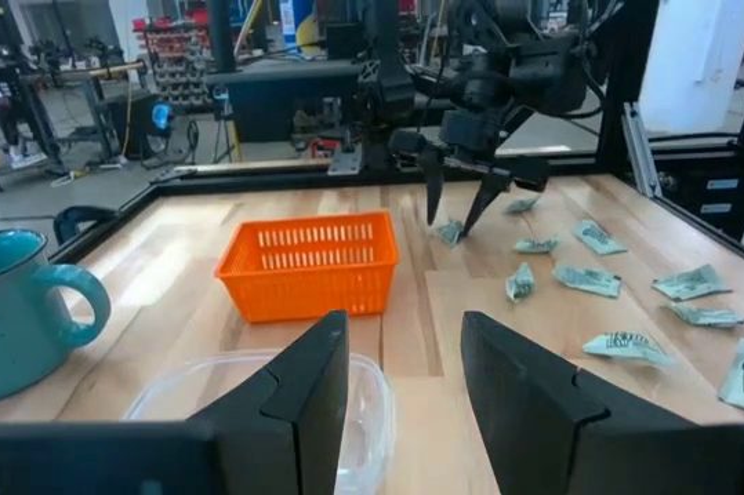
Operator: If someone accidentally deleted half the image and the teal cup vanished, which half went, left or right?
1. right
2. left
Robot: 2
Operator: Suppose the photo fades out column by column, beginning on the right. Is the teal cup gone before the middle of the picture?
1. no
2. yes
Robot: 1
